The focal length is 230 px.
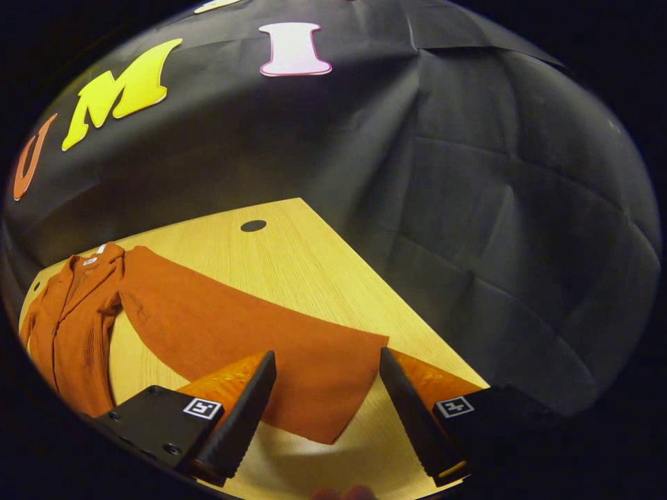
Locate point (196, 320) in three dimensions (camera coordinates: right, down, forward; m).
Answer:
(-0.147, 0.085, 0.196)

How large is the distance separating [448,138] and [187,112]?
0.642 meters

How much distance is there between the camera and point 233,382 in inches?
3.48

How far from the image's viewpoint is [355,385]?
14.0cm

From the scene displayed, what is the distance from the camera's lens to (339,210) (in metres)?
0.625

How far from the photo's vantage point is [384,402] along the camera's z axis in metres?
0.125

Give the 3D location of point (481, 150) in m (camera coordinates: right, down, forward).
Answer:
(0.374, -0.289, 0.416)

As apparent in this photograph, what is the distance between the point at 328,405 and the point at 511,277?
0.548 meters

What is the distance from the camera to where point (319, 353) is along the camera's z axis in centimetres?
17.0

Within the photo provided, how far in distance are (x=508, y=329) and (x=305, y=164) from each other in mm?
741

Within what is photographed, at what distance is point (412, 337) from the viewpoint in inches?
7.04

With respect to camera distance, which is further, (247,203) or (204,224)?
(247,203)

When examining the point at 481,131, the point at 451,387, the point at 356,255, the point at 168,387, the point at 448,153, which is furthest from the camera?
the point at 448,153

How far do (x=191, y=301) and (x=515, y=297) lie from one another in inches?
26.51

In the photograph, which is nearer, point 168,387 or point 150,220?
point 168,387

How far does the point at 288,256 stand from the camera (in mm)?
307

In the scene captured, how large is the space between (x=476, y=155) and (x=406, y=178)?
24.3 centimetres

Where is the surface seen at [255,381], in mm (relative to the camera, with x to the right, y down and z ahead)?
(-41, 79, 93)

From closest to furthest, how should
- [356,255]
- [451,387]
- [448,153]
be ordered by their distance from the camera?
[451,387]
[356,255]
[448,153]

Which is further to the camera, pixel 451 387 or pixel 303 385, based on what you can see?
pixel 303 385

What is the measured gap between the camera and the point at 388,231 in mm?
741

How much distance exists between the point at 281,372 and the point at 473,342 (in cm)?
64.4

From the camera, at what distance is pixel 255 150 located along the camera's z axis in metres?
0.440
